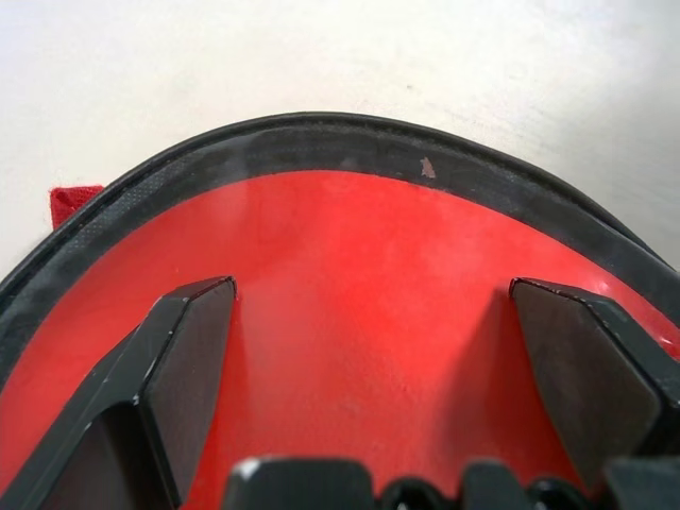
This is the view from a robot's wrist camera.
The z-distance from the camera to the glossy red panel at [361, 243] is 11.4 cm.
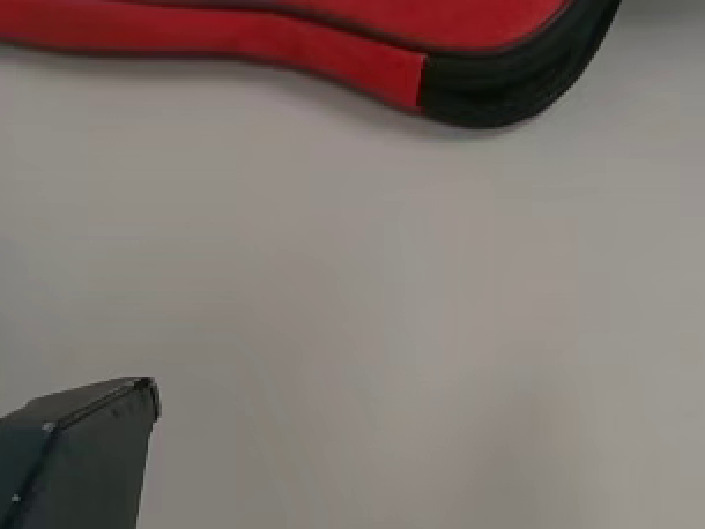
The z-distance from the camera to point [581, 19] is 25.4 cm.
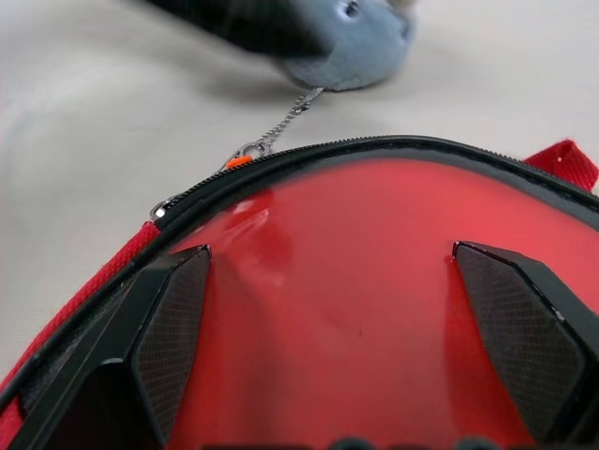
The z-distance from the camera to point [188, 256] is 8.8 cm.
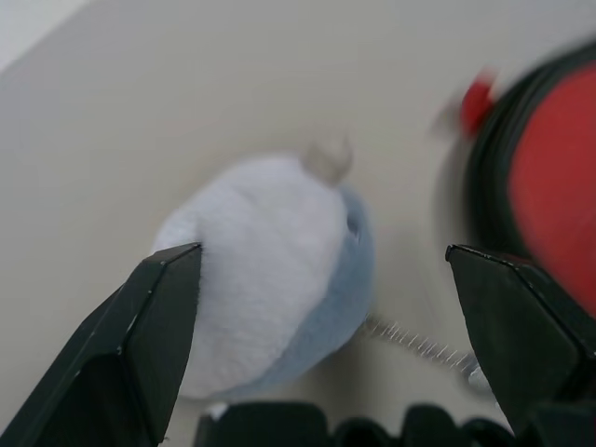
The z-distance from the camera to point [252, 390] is 10.3 cm.
